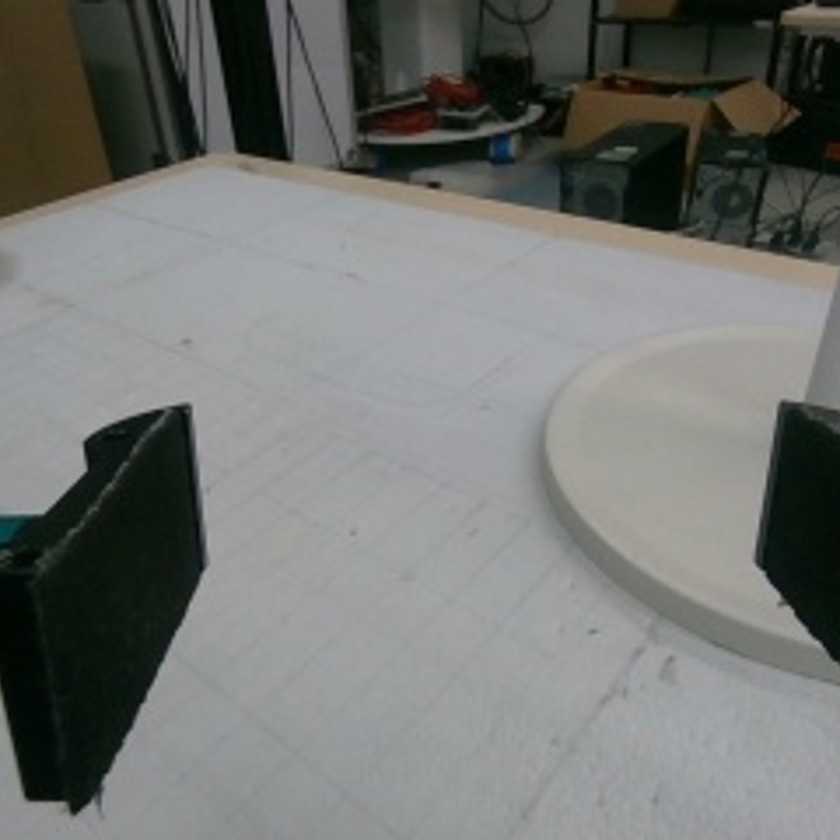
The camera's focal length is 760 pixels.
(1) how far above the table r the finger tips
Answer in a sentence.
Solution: The tool tip's height over the table is 12 cm.
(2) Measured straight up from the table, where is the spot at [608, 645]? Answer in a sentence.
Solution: Measured up from the table, the spot at [608, 645] is at 0 cm.
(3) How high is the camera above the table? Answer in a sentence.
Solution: The lens's height over the table is 19 cm.
